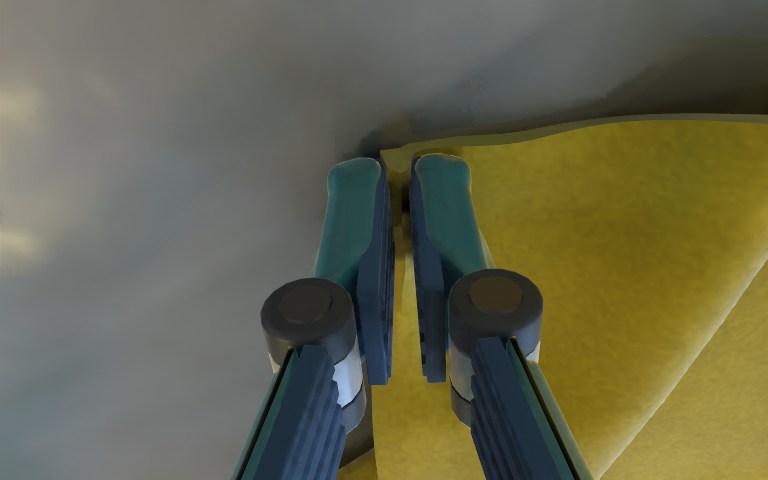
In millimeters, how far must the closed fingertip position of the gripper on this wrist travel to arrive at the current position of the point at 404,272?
16

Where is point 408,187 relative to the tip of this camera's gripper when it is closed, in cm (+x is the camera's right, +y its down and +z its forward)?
(0.1, -1.1, 0.0)

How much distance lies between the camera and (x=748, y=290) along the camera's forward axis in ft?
0.531

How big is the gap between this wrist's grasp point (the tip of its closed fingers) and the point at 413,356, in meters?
0.042

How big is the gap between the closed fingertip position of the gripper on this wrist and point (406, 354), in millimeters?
41

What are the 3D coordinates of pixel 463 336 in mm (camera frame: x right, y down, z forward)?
(12, 15, 100)

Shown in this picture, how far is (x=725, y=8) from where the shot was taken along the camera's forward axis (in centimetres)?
12.4

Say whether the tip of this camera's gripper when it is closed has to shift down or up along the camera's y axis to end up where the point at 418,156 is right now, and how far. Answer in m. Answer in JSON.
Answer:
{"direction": "up", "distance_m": 0.018}

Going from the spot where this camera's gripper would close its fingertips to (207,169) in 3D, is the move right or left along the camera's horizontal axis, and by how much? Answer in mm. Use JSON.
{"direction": "left", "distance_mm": 44}

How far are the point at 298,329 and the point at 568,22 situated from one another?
0.261ft

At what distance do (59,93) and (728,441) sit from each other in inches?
8.16

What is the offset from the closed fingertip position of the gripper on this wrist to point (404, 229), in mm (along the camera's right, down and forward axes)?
(1, -2, 7)

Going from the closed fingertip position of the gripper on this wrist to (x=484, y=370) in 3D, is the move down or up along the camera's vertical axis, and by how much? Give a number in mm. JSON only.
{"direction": "down", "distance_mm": 19}

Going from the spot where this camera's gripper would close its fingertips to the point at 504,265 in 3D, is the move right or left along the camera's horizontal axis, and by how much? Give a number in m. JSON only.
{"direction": "right", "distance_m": 0.025}

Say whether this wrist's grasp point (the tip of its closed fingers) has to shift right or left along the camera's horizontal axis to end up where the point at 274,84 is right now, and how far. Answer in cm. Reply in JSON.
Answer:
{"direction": "left", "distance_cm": 2.7}

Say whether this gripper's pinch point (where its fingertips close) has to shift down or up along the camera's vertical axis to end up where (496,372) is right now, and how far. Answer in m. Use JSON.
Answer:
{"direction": "down", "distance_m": 0.019}

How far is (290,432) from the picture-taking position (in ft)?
0.277

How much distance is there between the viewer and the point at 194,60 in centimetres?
13.2

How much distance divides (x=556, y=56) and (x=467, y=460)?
0.112 meters

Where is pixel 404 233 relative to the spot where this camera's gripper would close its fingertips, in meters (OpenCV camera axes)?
(0.001, -0.001, 0.008)
